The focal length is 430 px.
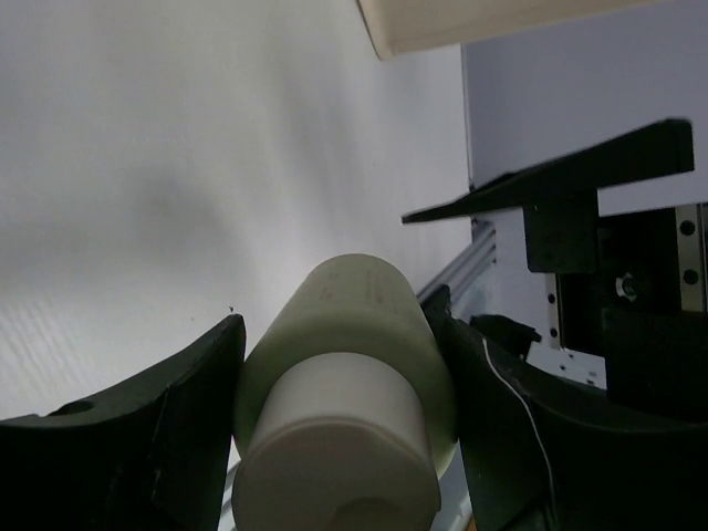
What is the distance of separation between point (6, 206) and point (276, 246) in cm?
18.7

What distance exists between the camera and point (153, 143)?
270mm

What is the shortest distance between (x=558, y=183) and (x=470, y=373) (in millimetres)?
121

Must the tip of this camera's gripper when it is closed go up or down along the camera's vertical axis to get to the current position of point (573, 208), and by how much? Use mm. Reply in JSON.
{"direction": "up", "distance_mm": 51}

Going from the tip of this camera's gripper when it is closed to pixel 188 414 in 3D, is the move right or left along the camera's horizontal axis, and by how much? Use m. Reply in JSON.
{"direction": "left", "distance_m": 0.032}

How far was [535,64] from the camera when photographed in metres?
0.627

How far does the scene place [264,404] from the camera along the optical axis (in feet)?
0.368

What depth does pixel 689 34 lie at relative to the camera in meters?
0.520

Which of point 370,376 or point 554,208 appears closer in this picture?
point 370,376

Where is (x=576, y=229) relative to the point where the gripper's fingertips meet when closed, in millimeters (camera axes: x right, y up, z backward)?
(115, 40, -70)

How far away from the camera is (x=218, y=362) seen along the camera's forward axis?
107mm

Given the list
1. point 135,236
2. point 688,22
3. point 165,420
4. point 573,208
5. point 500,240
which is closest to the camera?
point 165,420

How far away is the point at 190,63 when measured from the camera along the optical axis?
0.283 meters

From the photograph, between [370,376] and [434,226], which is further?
[434,226]

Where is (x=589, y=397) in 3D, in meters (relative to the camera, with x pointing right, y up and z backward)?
(0.043, -0.024, -0.079)

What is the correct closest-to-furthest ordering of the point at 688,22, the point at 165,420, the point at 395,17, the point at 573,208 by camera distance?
1. the point at 165,420
2. the point at 573,208
3. the point at 395,17
4. the point at 688,22

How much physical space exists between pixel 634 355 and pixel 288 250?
10.51 inches

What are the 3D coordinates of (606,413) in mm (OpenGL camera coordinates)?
(40, -23, -67)

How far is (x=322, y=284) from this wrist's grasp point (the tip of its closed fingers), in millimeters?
19

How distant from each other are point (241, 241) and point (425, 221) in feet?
0.551

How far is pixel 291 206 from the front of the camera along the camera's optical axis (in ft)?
1.228

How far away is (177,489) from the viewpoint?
0.082 metres

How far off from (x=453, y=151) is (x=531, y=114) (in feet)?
0.507

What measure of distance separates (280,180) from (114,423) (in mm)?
315

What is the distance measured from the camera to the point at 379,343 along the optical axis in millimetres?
119

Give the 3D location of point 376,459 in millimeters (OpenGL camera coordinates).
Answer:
(4, -40, -90)
